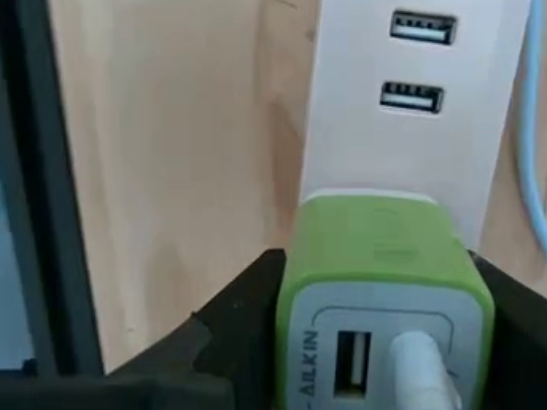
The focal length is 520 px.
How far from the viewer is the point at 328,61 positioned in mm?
96

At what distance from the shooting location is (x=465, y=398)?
76mm

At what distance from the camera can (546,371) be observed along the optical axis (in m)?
0.063

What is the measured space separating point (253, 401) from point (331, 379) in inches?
0.49

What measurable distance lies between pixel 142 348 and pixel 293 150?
0.075 m

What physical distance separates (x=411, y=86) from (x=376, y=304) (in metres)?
0.045

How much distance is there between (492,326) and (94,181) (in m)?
0.108

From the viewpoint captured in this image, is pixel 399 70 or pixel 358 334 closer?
pixel 358 334

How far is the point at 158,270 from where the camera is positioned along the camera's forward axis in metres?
0.151

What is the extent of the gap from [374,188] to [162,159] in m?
0.063

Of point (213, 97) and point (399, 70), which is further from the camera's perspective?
point (213, 97)

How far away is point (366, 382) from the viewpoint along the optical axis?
0.245ft

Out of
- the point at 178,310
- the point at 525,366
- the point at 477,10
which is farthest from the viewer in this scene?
the point at 178,310

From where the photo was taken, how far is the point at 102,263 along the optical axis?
5.92 inches

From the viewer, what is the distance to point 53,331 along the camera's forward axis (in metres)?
0.158

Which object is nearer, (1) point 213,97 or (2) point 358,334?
(2) point 358,334

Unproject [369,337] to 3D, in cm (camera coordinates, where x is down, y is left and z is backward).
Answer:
(1.9, -1.4, -7.3)

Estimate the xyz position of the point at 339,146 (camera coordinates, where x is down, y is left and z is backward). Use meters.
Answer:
(-0.011, -0.013, -0.100)

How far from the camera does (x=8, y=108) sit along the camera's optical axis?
0.454ft

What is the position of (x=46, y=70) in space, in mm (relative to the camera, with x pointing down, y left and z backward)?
(-34, 56, -133)

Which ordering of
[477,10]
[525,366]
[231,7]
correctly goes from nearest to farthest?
[525,366] < [477,10] < [231,7]

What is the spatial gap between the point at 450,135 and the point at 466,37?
18 millimetres

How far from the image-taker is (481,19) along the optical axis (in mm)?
90
